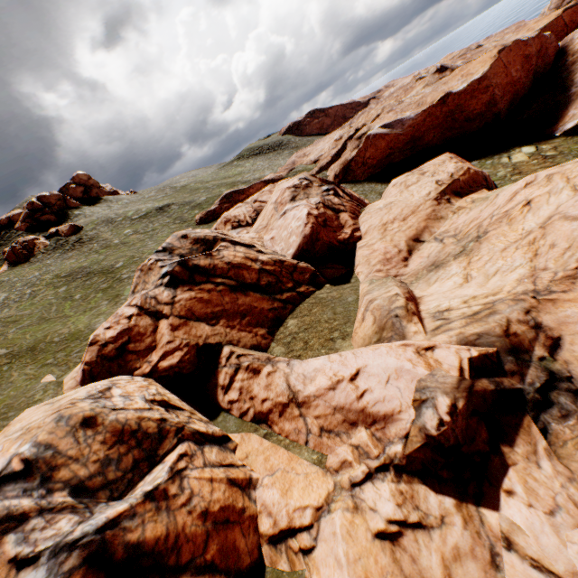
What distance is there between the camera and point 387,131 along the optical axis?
3934 centimetres

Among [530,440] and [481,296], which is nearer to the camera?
[530,440]

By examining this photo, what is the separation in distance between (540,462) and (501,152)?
37672 millimetres

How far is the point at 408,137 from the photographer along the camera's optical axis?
130 feet

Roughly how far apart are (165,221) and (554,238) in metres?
50.3

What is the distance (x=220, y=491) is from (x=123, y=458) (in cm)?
380

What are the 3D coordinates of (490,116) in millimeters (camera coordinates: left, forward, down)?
(-28767, 41188, -24648)

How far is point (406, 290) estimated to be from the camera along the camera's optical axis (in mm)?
17188

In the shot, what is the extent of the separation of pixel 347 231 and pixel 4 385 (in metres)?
29.9

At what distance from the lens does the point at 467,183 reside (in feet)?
82.4

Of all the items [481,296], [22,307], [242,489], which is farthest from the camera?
[22,307]

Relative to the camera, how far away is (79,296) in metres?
33.1

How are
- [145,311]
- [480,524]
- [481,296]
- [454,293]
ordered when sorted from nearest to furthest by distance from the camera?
[480,524]
[481,296]
[454,293]
[145,311]

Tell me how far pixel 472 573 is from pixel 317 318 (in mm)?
13378

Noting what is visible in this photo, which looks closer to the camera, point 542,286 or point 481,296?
point 542,286

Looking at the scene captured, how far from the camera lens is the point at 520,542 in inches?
327

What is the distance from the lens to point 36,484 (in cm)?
902

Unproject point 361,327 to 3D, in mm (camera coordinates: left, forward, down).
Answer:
(-4241, 16859, 2239)

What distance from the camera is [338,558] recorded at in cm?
915

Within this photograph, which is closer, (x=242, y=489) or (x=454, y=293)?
(x=242, y=489)

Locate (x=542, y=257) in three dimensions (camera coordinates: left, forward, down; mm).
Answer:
(-12409, 14156, -1526)

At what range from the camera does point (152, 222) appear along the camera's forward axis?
165ft

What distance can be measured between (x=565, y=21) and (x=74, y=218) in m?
97.6
